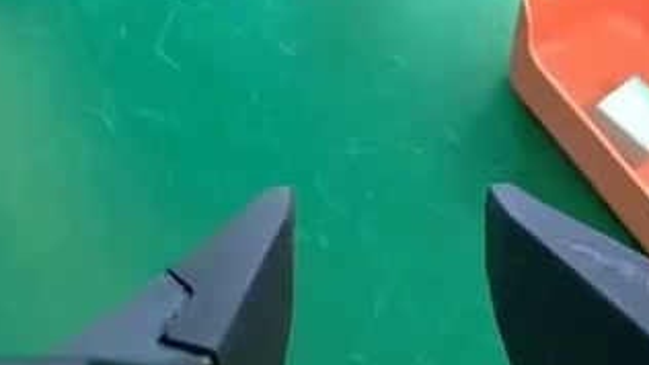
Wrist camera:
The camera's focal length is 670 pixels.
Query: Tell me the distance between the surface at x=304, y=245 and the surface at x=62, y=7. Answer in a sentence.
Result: It comes to 17.3 centimetres.
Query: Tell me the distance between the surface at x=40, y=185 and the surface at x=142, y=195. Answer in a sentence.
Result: It comes to 4.2 centimetres.
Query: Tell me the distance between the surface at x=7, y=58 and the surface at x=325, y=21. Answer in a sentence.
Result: It comes to 15.1 centimetres.
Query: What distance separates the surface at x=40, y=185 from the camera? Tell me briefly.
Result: 28.1 centimetres or so.
